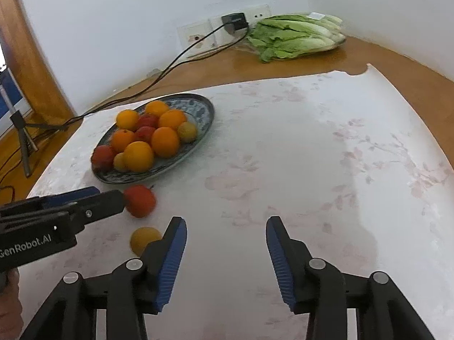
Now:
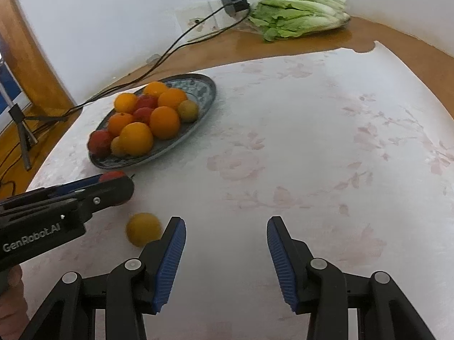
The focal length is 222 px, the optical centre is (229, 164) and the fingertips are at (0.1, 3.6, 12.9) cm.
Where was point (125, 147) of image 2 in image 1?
[127, 164]
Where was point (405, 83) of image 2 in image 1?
[393, 107]
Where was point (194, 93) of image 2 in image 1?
[193, 114]
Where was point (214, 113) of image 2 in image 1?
[212, 134]
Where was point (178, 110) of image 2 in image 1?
[178, 131]
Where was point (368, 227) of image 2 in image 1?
[350, 244]
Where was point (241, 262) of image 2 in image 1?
[236, 272]
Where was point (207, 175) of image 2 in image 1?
[204, 194]
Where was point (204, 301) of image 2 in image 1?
[202, 306]
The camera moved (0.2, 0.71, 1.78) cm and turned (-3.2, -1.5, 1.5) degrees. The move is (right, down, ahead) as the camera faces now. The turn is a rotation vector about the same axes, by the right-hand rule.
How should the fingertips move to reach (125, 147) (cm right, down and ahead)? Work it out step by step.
In image 1: (127, 164)
Lens distortion: small
With the camera's turn undone = (127, 164) rotated by (3.2, 1.5, -1.5) degrees = (134, 154)
Disparity in x = 134 − 125 = 9 px, too small to triangulate
Depth ≈ 20.0 cm
Right of the camera ≈ -10.3 cm
Down from the camera ≈ -1.7 cm
From the fingertips = (right, down, depth) − fingertips = (-10.3, -1.7, 20.0) − (0.1, 3.6, 12.9) = (-10.4, -5.3, 7.1) cm
Between the fingers? no
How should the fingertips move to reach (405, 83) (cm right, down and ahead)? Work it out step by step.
In image 1: (393, 107)
Lens distortion: too large to triangulate
Depth ≈ 18.3 cm
Right of the camera ≈ 20.3 cm
Down from the camera ≈ -9.5 cm
From the fingertips = (right, down, depth) − fingertips = (20.3, -9.5, 18.3) − (0.1, 3.6, 12.9) = (20.2, -13.1, 5.4) cm
Between the fingers? no
